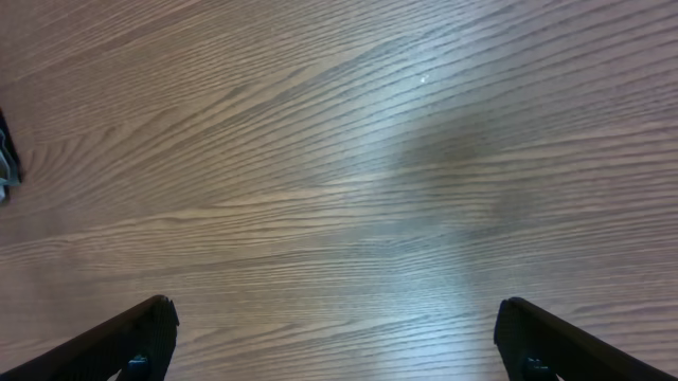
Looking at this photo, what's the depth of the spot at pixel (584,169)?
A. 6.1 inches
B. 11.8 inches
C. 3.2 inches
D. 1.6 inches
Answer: B. 11.8 inches
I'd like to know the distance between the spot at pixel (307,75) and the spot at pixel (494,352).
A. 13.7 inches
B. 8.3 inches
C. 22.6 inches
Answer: A. 13.7 inches
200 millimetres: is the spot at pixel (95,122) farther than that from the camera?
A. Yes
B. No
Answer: A. Yes
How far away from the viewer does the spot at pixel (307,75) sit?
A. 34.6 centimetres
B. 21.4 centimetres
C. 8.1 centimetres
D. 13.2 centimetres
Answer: A. 34.6 centimetres
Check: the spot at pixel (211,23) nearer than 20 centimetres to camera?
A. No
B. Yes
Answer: A. No
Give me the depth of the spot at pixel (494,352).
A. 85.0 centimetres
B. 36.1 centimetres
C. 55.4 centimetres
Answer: B. 36.1 centimetres
